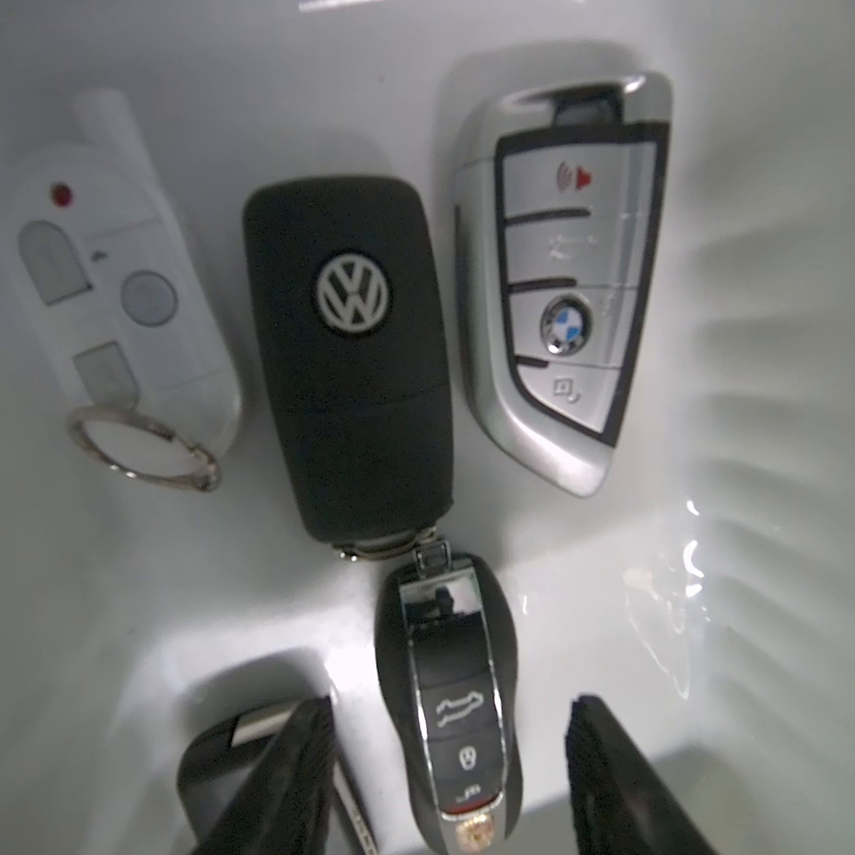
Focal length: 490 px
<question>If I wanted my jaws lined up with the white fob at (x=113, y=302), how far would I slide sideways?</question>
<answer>left by 0.064m</answer>
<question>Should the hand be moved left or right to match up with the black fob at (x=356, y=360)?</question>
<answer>left</answer>
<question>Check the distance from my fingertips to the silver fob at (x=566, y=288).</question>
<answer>0.081m</answer>
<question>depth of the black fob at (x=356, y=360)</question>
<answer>0.085m</answer>
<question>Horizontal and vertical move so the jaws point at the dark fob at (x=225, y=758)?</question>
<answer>left by 0.050m, down by 0.020m</answer>
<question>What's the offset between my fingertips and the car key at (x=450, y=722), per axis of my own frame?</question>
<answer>right by 0.000m, down by 0.007m, forward by 0.004m</answer>
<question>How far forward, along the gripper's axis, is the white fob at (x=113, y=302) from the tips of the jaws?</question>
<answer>0.032m</answer>
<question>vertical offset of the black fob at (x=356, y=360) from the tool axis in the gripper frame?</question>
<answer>up by 0.061m</answer>
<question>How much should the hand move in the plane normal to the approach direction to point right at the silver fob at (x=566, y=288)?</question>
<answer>right by 0.023m, up by 0.070m</answer>
